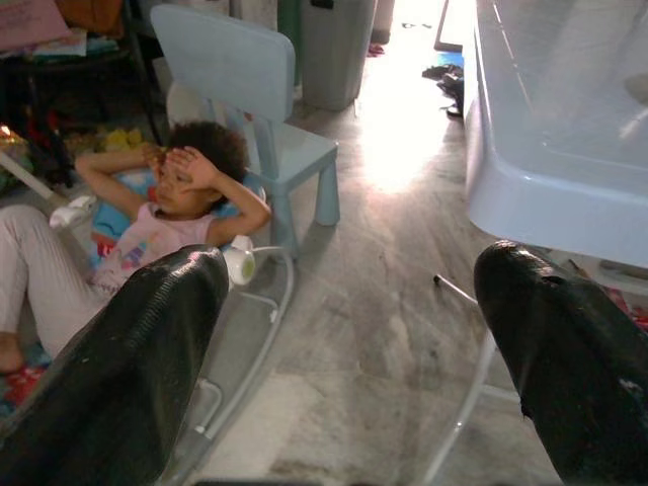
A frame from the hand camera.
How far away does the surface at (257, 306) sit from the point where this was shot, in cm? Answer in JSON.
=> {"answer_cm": 107.7}
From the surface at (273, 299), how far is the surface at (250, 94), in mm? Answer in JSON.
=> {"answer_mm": 516}
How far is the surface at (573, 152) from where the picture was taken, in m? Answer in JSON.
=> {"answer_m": 0.235}
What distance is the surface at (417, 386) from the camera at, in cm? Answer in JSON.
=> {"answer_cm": 93.4}
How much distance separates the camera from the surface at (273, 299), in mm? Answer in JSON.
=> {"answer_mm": 1088}
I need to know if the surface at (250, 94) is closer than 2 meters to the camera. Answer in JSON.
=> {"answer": true}
